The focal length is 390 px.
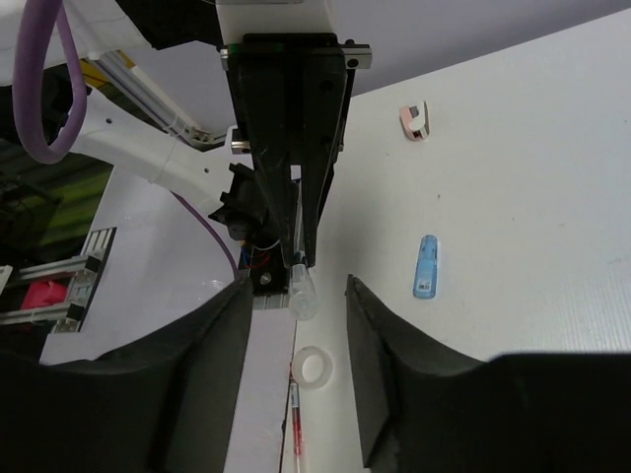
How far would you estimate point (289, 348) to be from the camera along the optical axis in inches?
21.14

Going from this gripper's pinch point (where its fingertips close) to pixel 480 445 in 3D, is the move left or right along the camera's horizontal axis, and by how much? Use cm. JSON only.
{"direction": "right", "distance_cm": 2.2}

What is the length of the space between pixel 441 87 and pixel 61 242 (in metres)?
2.703

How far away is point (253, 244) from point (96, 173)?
2656 millimetres

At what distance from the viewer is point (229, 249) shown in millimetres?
675

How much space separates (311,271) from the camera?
580 millimetres

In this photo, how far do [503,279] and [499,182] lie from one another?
13.6 centimetres

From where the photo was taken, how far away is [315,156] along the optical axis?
0.223 metres

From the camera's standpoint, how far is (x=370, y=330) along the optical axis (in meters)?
0.093

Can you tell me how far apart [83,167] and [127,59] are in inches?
102.77

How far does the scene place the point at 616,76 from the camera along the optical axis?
0.497m

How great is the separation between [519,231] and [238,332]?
44.5 centimetres

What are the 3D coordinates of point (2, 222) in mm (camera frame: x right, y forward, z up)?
(-2402, 2925, 153)

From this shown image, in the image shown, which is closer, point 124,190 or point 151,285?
point 151,285

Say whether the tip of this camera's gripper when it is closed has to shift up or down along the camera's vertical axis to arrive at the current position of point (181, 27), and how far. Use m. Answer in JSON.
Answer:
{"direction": "up", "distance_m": 0.161}

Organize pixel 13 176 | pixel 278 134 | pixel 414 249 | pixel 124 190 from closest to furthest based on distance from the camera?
pixel 278 134 < pixel 414 249 < pixel 124 190 < pixel 13 176

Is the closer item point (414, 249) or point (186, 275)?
point (414, 249)

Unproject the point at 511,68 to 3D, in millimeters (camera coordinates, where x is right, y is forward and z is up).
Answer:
(296, 579, 263)

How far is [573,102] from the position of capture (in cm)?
50.8

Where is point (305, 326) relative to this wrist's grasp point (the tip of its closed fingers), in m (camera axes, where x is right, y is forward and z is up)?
(-0.009, 0.392, -0.102)

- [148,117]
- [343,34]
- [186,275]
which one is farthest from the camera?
[148,117]

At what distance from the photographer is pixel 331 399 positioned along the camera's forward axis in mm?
478

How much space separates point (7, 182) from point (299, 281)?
3571 millimetres

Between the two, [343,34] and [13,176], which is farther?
[13,176]

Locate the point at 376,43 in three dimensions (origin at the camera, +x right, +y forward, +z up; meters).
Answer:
(0.102, 0.651, 0.337)

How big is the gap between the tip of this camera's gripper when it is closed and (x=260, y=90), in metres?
0.109

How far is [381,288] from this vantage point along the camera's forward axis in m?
0.515
